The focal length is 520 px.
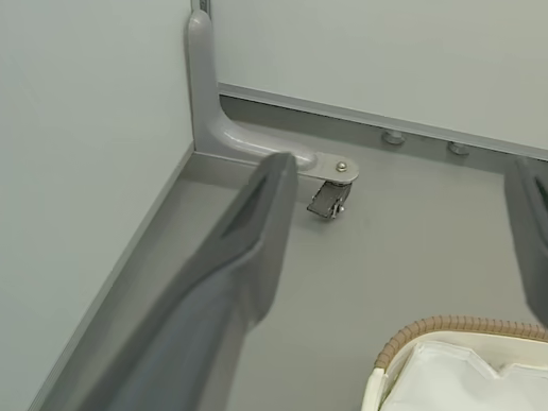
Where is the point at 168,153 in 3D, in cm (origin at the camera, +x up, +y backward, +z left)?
(5.9, -60.0, 11.3)

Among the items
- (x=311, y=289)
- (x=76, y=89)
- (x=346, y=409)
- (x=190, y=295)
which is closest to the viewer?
(x=190, y=295)

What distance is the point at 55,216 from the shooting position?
1.374ft

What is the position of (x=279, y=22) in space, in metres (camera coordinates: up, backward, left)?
(0.240, -0.667, -0.007)

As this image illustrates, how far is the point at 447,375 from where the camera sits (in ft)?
1.46

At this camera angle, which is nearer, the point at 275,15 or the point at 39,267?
the point at 39,267

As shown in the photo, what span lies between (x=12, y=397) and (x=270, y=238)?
1.322 ft

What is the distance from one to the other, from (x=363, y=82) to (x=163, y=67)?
289 mm

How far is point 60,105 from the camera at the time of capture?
38.3 centimetres

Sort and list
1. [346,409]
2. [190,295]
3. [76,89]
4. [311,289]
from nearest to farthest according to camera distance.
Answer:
[190,295]
[76,89]
[346,409]
[311,289]

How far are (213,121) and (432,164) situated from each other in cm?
35.4

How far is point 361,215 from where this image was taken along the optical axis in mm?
714

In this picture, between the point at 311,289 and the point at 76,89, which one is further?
the point at 311,289

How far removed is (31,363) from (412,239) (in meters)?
0.44

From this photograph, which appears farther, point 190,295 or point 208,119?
point 208,119

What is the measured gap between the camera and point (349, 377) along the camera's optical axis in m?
0.56

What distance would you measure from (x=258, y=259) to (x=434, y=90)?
65.6cm

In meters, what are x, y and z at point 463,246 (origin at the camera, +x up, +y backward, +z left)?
(-0.058, -0.677, -0.256)

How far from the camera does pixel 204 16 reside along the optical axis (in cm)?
55.5

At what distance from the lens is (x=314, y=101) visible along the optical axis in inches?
29.24

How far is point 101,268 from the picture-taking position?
0.51 m

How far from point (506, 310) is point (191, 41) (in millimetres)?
482

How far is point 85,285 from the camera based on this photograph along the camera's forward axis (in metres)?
0.49
